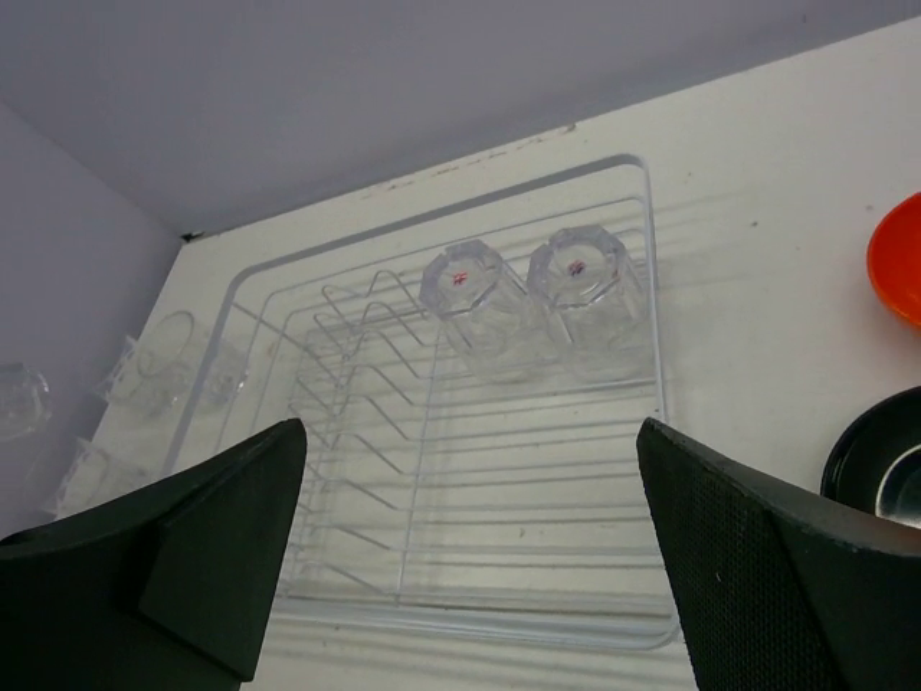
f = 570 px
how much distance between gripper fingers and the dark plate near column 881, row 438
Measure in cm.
Roughly 28.3 cm.
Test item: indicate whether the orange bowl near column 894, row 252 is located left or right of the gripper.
Right!
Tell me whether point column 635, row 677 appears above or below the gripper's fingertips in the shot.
Point column 635, row 677 appears below the gripper's fingertips in the shot.
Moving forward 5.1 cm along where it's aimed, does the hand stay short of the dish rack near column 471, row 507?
yep
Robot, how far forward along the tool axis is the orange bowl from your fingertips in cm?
Around 18.2 cm forward.
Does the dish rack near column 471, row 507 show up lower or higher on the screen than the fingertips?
The dish rack near column 471, row 507 is lower in the photo.
